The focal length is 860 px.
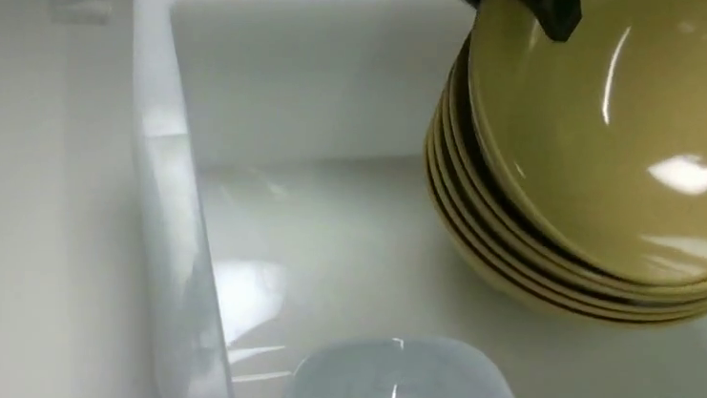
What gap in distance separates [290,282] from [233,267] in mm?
39

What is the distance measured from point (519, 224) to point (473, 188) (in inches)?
1.32

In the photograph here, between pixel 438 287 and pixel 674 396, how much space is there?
165mm

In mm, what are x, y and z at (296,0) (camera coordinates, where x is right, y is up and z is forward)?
(-35, 120, 531)

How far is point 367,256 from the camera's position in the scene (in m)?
0.593

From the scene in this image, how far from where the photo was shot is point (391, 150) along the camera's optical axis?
65.1cm

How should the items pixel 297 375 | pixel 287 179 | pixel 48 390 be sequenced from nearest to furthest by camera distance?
pixel 297 375, pixel 48 390, pixel 287 179

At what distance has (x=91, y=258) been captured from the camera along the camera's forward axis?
0.563 m

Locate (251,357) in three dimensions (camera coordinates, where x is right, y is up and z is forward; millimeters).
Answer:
(-63, -98, 529)

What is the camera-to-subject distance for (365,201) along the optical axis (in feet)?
2.049

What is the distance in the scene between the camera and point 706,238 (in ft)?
1.601

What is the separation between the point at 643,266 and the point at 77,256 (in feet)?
1.149

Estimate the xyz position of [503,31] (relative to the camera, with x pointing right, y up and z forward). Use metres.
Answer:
(0.087, 0.096, 0.511)

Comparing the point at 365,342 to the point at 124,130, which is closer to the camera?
the point at 365,342

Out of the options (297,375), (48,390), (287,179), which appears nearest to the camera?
(297,375)

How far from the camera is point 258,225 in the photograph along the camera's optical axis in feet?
1.959

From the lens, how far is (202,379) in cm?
36.0

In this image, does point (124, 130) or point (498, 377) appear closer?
point (498, 377)

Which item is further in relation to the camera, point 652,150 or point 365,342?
point 652,150

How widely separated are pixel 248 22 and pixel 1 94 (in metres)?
0.227

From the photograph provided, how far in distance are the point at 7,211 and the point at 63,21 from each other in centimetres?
20.0

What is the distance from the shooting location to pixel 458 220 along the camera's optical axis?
1.644 feet

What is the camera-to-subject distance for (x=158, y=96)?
0.471m
